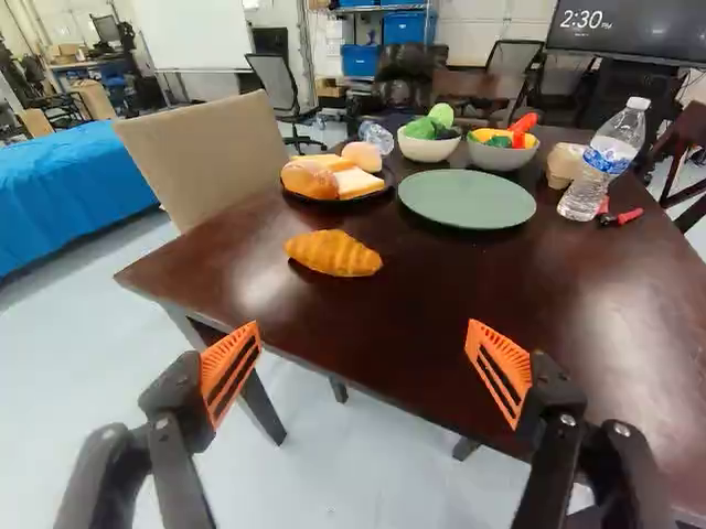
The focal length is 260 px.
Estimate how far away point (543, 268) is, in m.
0.374
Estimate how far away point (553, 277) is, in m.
0.359
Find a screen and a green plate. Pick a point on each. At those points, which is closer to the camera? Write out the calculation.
Screen: at (634, 27), depth ≈ 201.0 cm
Green plate: at (469, 198), depth ≈ 53.0 cm
Comparison: 53.0 < 201.0
Answer: green plate
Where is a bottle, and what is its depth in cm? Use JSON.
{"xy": [607, 160], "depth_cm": 38.2}
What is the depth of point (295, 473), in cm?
74.6
